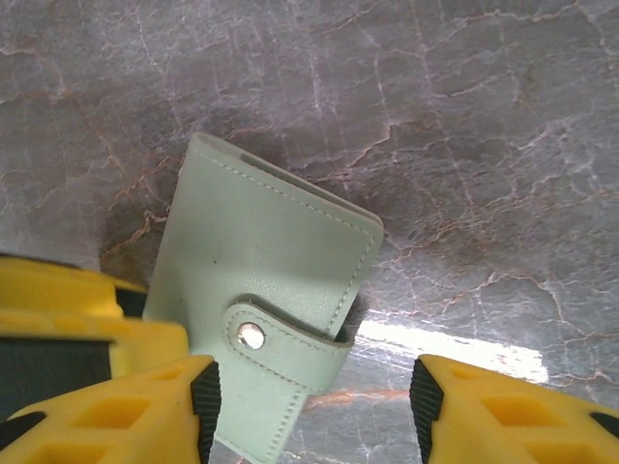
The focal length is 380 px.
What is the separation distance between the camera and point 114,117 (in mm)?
155

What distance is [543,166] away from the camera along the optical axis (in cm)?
11.1

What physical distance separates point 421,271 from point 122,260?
0.427 feet

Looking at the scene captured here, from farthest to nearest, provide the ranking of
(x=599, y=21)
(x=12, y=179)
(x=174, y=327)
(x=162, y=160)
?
(x=12, y=179) → (x=162, y=160) → (x=174, y=327) → (x=599, y=21)

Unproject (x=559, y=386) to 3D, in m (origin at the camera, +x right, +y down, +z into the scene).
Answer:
(0.081, 0.052, 0.123)

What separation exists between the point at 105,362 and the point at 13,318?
0.026 m

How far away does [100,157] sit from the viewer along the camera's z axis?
0.162 meters

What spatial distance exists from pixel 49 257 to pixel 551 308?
216 millimetres

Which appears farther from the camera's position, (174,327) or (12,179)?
(12,179)

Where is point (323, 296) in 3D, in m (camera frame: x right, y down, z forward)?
(0.003, 0.022, 0.123)

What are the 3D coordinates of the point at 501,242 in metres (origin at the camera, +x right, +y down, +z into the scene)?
(0.059, 0.004, 0.119)

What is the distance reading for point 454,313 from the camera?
128mm

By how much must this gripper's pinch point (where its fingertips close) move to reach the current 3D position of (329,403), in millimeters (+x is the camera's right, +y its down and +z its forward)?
(6, 35, 59)

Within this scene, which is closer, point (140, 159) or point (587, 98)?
point (587, 98)

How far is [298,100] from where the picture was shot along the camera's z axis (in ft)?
0.425

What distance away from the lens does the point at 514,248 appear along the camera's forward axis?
0.118m

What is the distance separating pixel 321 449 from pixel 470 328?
0.083 metres

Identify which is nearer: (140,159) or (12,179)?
(140,159)

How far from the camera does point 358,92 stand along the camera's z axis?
0.403 ft

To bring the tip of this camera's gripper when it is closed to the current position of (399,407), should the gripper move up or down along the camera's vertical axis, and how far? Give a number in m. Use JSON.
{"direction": "down", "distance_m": 0.033}

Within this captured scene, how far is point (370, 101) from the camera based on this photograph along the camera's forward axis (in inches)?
4.80

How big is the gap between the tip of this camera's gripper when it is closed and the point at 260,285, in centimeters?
4.2

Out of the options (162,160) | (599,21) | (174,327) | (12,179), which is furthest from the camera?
(12,179)

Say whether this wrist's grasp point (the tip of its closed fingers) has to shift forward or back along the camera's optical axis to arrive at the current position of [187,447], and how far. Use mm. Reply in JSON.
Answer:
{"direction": "back", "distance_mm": 20}

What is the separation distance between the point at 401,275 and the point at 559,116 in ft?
0.220

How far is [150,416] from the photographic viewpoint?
0.206 ft

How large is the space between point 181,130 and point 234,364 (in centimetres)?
9.1
